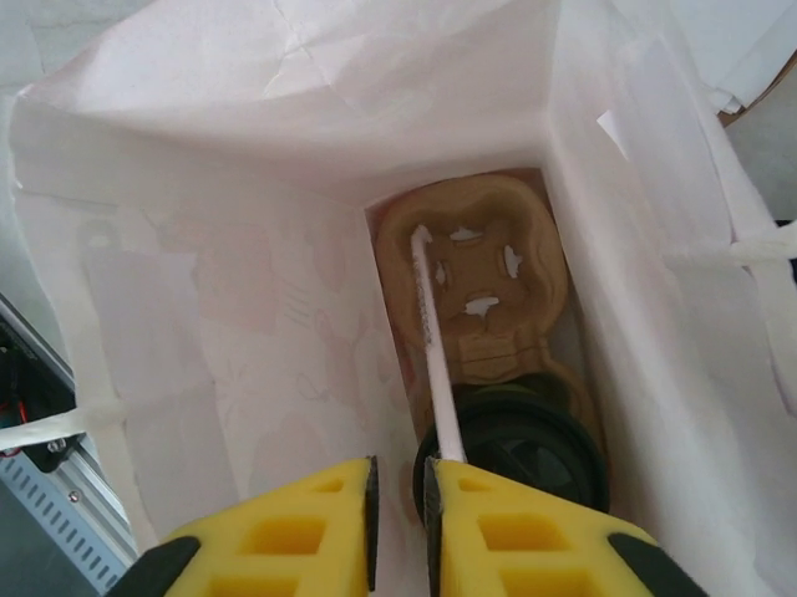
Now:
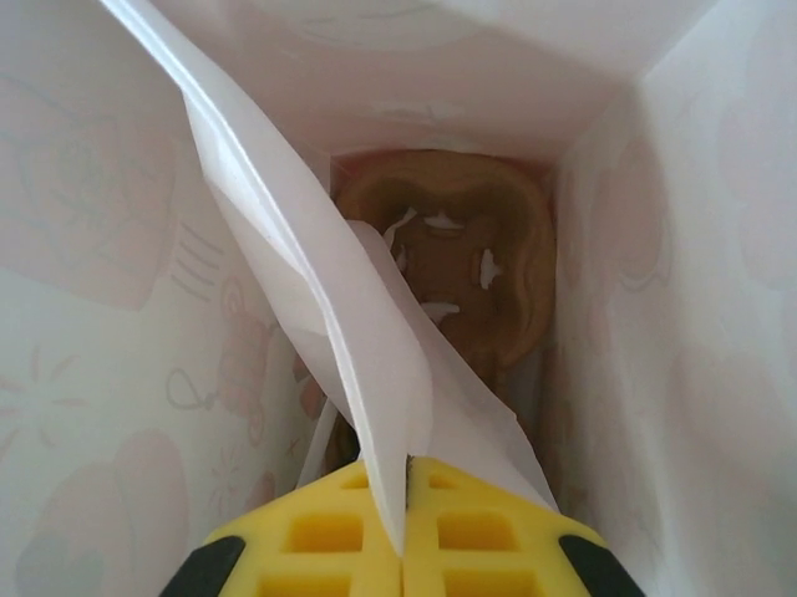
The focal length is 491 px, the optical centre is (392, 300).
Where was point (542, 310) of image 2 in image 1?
[560, 279]
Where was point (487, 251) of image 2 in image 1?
[507, 247]
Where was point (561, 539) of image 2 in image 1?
on the gripper
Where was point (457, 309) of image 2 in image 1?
[496, 300]
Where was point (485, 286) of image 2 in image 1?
[513, 275]
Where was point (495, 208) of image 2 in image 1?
[501, 211]
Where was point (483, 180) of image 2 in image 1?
[484, 193]
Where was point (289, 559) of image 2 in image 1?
on the gripper
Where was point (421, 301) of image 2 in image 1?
[465, 303]
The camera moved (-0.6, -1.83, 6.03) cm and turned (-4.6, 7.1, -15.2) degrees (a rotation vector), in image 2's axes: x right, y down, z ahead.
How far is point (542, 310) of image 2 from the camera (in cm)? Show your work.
Match in image 1: (560, 279)
Lens distortion: small
Corrected for the turn = (560, 279) rotated by (4.6, -7.1, 15.2) degrees = (500, 277)
Parallax in x = 500 - 542 = -42 px
Pixels from centre = 500 - 392 = 108 px
Depth = (focal length * move right - pixels from centre * move ahead) / parallax = (491 * (-0.6) - 108 * 6.03) / (-42) = (-294.6 - 651.24) / (-42) = -945.84 / (-42) = 22.5 cm
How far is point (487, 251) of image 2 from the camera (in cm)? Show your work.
Match in image 1: (507, 247)
Lens distortion: small
Corrected for the turn = (507, 247) rotated by (4.6, -7.1, 15.2) degrees = (461, 233)
Parallax in x = 461 - 487 = -26 px
Pixels from centre = 461 - 392 = 69 px
Depth = (focal length * move right - pixels from centre * move ahead) / parallax = (491 * (-0.6) - 69 * 6.03) / (-26) = (-294.6 - 416.07) / (-26) = -710.67 / (-26) = 27.3 cm
